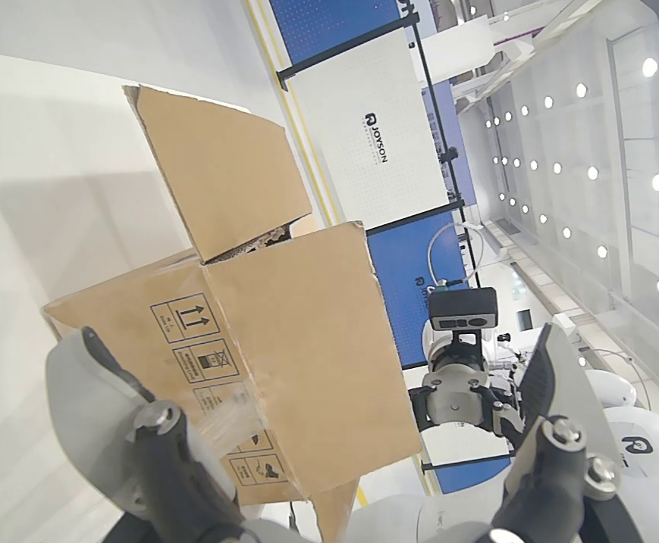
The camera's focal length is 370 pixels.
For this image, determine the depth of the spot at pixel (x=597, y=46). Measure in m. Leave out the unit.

5.05

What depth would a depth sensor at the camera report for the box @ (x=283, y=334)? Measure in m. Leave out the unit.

0.28

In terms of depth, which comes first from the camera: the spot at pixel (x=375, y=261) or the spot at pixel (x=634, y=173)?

spot at pixel (x=375, y=261)

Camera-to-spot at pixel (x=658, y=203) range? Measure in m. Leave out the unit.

4.53

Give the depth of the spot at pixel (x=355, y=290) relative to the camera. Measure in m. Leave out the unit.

0.27

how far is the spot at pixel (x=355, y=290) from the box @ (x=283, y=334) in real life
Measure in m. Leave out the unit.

0.06

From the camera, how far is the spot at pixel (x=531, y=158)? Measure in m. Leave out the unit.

7.02

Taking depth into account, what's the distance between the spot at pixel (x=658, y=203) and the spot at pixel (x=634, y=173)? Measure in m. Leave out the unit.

0.58

